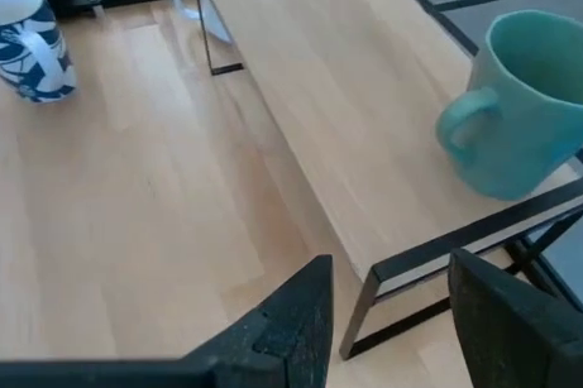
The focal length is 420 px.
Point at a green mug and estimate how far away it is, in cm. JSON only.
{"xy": [553, 78], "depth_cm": 26.5}
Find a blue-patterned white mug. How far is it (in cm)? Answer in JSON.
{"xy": [1, 13], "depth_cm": 40.4}
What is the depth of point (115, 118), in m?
0.484
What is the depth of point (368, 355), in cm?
36.6
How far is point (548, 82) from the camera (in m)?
0.267
